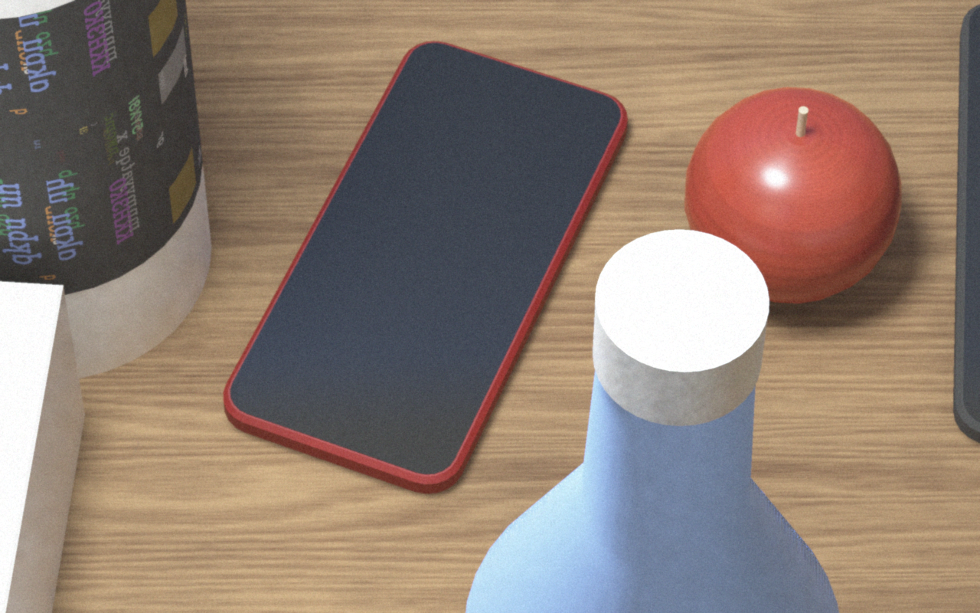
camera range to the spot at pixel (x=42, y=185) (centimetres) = 86.8
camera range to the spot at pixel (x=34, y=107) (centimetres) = 84.3
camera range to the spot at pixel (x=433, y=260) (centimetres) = 95.4
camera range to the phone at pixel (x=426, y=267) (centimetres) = 95.3
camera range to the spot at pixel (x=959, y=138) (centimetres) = 98.3
